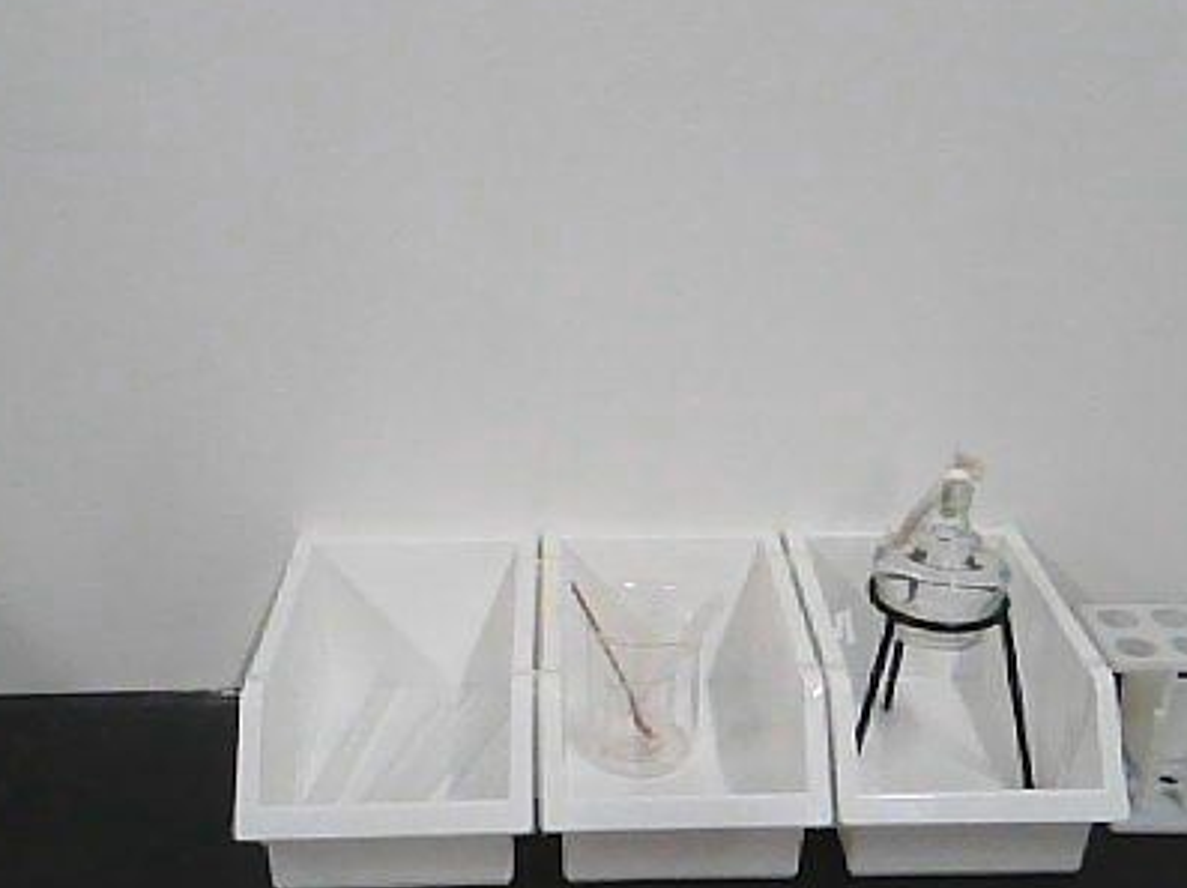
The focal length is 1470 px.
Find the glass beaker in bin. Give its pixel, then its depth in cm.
(644, 644), 96.9 cm
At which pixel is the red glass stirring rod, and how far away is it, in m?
(641, 722), 0.928 m
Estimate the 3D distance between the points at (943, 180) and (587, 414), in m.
0.257
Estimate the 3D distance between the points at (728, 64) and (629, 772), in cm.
42.4
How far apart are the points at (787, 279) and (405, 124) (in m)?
0.244
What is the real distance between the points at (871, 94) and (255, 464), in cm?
43.7
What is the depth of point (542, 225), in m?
0.876
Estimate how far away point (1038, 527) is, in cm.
96.3
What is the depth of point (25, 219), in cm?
86.7
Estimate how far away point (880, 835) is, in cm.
78.9
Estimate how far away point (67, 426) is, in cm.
91.5
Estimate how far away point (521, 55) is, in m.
0.834
